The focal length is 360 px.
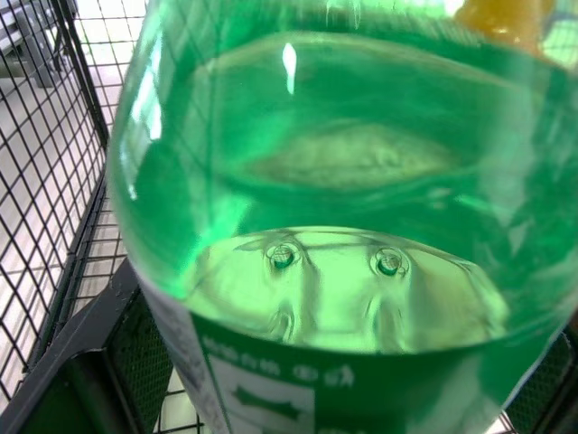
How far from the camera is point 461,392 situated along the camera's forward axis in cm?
7.6

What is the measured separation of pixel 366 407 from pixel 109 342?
0.051 metres

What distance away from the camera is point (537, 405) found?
71 mm

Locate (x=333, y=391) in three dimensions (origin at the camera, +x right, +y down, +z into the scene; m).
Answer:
(0.009, 0.035, 0.072)

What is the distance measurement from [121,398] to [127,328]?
1.3 cm

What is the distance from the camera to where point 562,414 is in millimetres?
64

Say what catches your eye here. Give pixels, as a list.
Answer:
- green bottle (343, 226)

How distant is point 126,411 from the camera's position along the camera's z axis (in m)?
0.068

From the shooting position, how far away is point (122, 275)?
7.5cm

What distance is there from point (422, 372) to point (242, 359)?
3.7 centimetres

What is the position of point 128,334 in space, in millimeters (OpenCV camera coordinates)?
(-30, 22, 67)

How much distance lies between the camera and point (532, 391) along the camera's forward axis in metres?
0.074

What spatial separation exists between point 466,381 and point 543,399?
0.014 metres

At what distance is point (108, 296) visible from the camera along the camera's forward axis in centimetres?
6.9

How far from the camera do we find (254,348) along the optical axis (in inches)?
2.80
